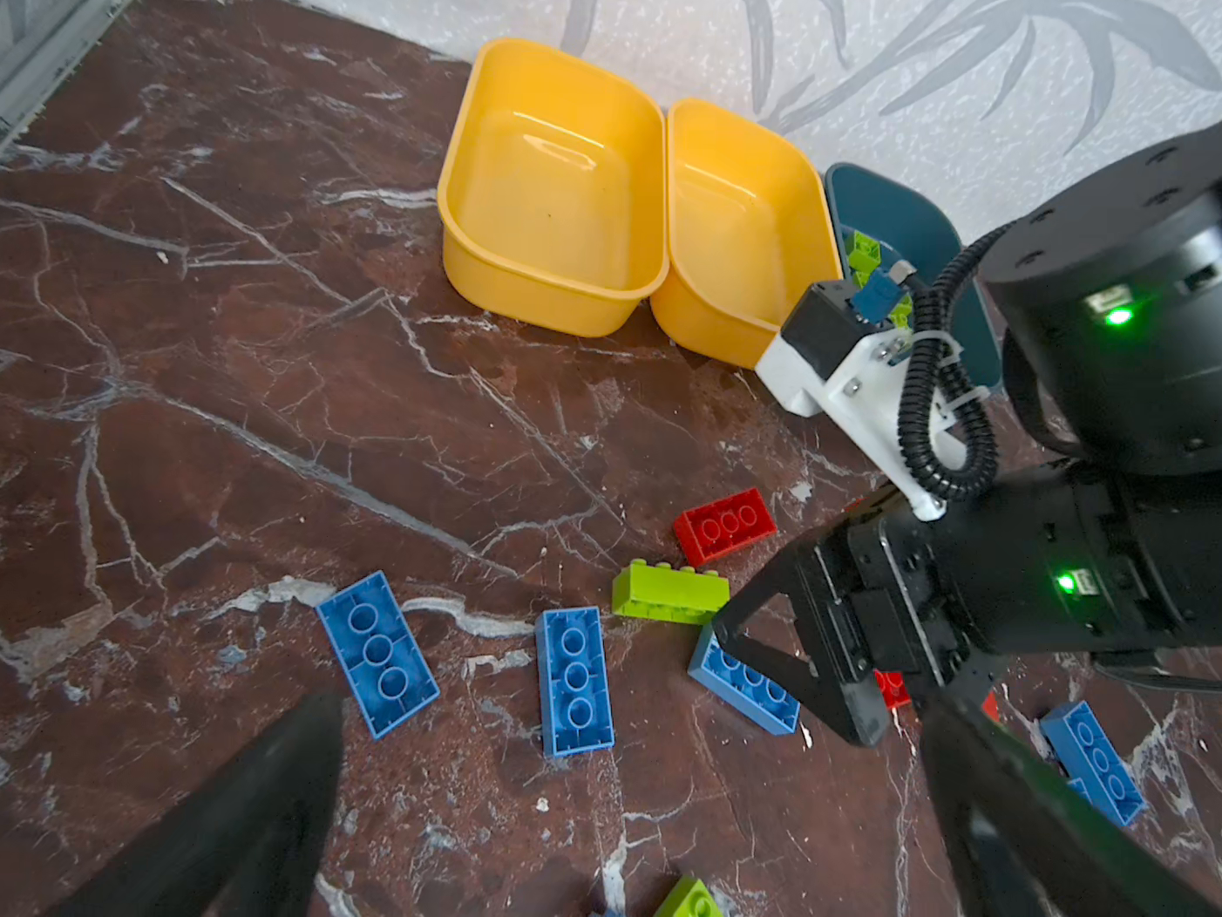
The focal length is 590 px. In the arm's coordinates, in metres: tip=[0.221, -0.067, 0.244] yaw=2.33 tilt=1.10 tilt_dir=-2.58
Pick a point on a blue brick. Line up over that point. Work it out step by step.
Blue brick: pixel (376, 654)
Spot straight below the gripper: (435, 791)
Gap right in the image: about -0.039 m
Gap up in the image: about 0.052 m
Image right, in the arm's axes = (cos(yaw), sin(yaw)) = (cos(2.33), sin(2.33)) = (-0.688, 0.725)
Image up, in the arm's axes = (-sin(yaw), cos(yaw)) = (-0.725, -0.688)
Move = gap right * image right + gap up * image up = -0.039 * (-0.688, 0.725) + 0.052 * (-0.725, -0.688) = (-0.011, -0.064) m
Goal = tip + move = (0.221, -0.067) + (-0.011, -0.064) = (0.210, -0.131) m
Length of the move = sqrt((-0.011)^2 + (-0.064)^2) = 0.065 m
Already lined up (within 0.02 m)? 0.065 >= 0.02, so no
